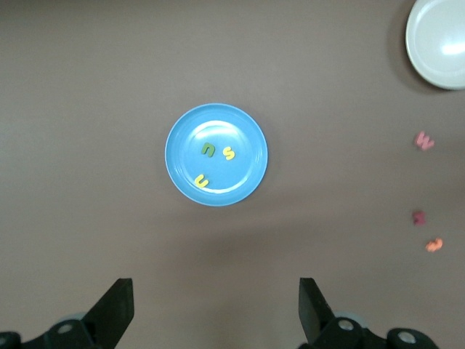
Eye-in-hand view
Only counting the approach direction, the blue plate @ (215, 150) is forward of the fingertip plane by 40cm.
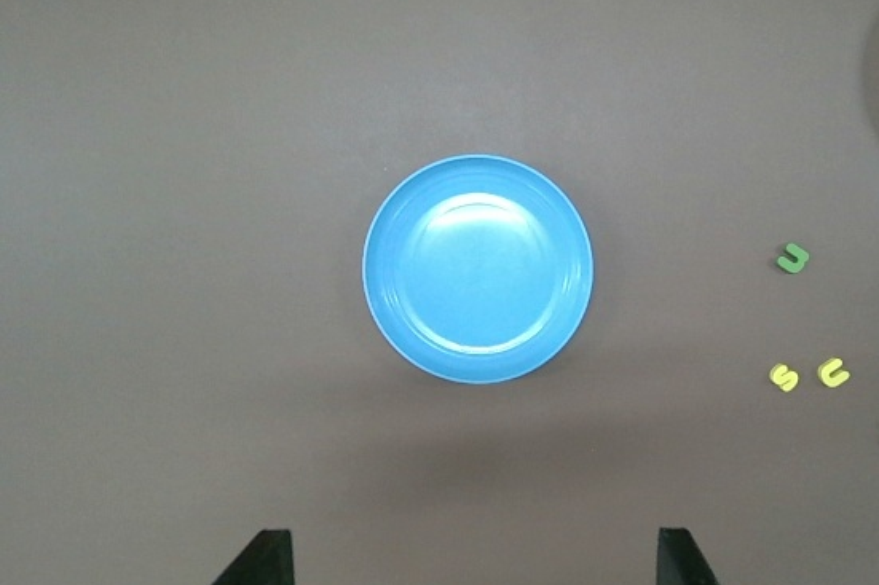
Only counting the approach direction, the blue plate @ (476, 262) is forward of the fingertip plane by 39cm.
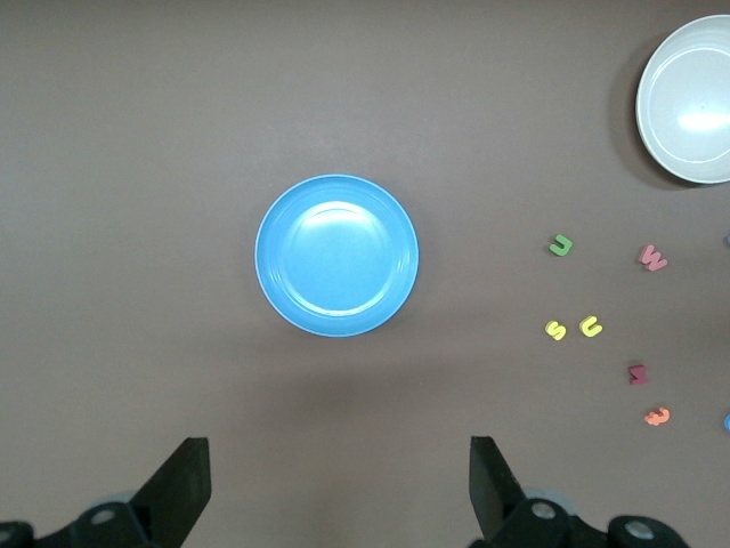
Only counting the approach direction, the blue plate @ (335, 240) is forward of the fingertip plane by 39cm.
